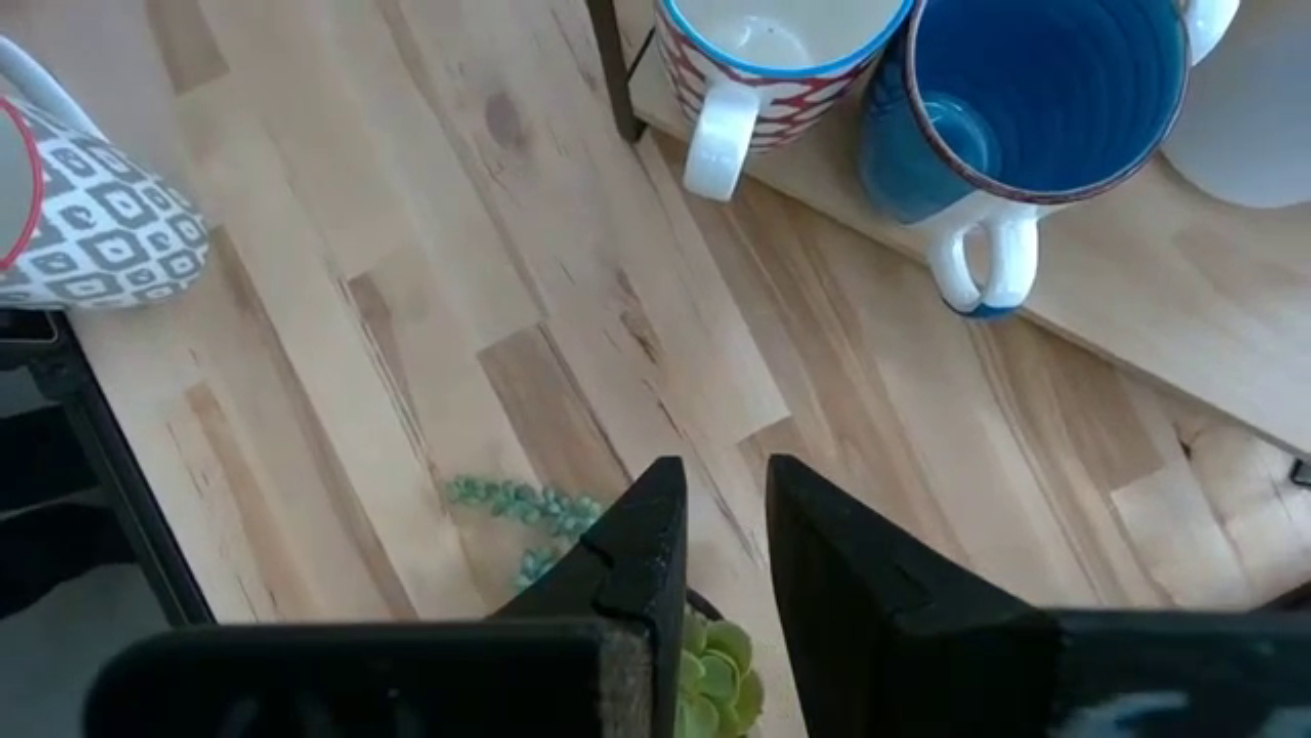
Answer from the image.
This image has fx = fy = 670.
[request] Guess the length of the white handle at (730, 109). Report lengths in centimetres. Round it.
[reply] Taking its longest dimension, the white handle at (730, 109) measures about 3 centimetres.
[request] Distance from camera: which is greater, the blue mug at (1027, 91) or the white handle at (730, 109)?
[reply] Between the white handle at (730, 109) and the blue mug at (1027, 91), the one that lies farther from the camera is the blue mug.
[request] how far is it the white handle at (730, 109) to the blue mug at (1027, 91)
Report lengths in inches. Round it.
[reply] The distance of the white handle at (730, 109) from the blue mug at (1027, 91) is about 5 inches.
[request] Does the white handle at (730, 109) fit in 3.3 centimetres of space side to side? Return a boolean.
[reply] true
